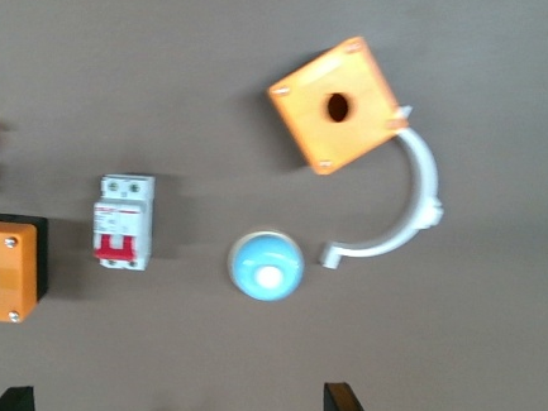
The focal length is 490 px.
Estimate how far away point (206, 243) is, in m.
0.454
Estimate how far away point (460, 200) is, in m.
0.436
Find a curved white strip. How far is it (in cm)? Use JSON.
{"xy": [424, 214], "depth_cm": 42.2}
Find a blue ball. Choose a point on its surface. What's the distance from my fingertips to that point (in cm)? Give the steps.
Where the fingertips would meet: pixel (179, 393), depth ~ 16.4 cm
Blue ball: pixel (266, 263), depth ~ 41.8 cm
Ahead = object depth - fingertip depth = 41.8 - 16.4 = 25.4 cm
Right of the fingertips ~ 5.7 cm
Down from the fingertips ~ -1.9 cm
Straight-line distance = sqrt(ahead**2 + right**2 + down**2) = sqrt(25.4**2 + 5.7**2 + (-1.9)**2) = 26.1 cm
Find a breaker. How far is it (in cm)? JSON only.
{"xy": [123, 213], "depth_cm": 38.3}
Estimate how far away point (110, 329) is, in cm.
47.7
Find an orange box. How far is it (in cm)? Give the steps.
Position in the image: (337, 105)
Edge pixels: (292, 133), (384, 80)
Size in pixels = sqrt((384 - 292)**2 + (133 - 80)**2) = 106 px
Physical size ~ 7.6 cm
Distance from the camera = focal length * physical size / size in pixels = 490 * 7.6 / 106 = 35.1 cm
